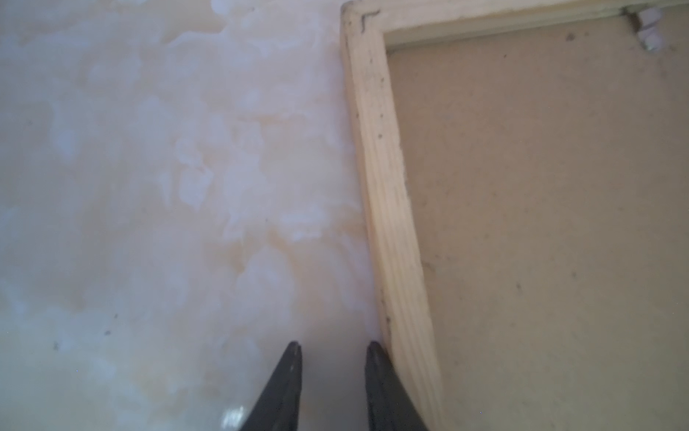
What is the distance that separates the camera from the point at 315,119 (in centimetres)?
10.3

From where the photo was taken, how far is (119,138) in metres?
0.101

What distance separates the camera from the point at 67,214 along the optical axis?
98 millimetres

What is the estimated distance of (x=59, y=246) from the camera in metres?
0.096

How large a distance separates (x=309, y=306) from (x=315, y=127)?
6.8 cm

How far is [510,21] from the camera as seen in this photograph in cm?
10.4

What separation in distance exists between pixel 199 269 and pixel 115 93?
82 mm

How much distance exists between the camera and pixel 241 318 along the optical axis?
9.5cm

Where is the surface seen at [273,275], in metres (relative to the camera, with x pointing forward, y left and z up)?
(0.096, 0.028, -0.022)

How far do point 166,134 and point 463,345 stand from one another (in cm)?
14.2

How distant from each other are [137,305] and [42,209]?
0.058 meters

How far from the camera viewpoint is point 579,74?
0.353 feet

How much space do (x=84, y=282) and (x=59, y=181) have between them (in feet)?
0.139

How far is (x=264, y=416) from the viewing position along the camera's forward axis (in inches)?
2.38

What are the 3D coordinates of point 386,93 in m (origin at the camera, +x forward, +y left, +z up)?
(0.092, -0.015, 0.042)

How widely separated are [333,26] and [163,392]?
0.155 meters

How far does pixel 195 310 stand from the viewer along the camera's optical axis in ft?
0.311

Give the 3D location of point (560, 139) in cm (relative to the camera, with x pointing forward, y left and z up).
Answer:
(10.4, -8.7, 2.9)
